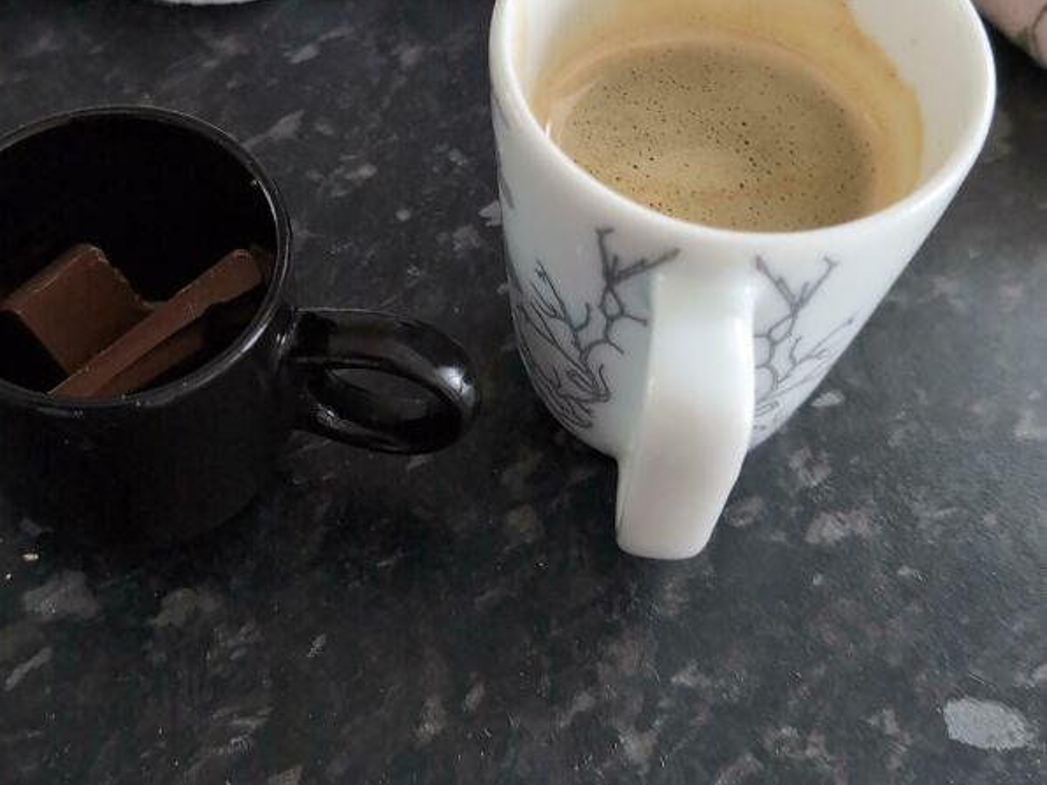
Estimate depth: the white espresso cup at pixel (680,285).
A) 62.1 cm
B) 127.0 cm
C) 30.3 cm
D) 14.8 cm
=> C
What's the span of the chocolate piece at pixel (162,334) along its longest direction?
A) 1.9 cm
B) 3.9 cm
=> B
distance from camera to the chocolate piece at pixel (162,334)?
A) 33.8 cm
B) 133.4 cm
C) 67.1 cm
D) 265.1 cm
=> A
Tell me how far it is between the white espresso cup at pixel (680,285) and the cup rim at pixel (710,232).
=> 1.1 cm
